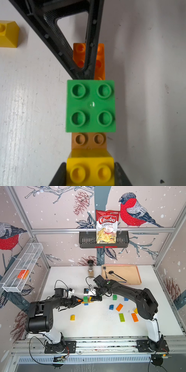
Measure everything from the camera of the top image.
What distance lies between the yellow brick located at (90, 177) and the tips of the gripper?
0.014 m
